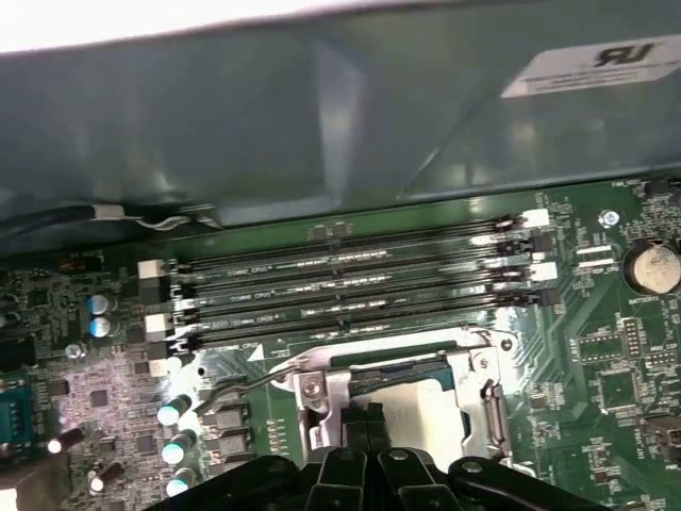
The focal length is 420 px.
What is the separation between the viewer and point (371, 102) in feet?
0.242

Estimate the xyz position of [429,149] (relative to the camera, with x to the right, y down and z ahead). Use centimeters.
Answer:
(2.3, -2.7, 10.4)

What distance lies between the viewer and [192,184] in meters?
0.116

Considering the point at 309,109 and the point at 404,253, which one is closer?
the point at 309,109

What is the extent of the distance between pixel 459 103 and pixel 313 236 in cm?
10.3

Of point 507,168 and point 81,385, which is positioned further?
point 81,385

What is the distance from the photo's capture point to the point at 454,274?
0.174 m

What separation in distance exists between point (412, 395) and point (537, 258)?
0.072 meters

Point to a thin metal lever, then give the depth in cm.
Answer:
(239, 386), 17.1 cm

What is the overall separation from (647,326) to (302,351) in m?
0.146

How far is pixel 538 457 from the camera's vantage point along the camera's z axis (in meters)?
0.174

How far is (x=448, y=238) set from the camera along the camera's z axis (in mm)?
174

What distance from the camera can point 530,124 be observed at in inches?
3.68

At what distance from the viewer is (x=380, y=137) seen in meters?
0.093

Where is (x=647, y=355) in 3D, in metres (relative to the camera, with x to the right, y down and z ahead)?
(0.131, 0.040, 0.177)

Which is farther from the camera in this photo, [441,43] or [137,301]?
[137,301]

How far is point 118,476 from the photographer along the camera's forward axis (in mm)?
167

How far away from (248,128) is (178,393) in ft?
0.426
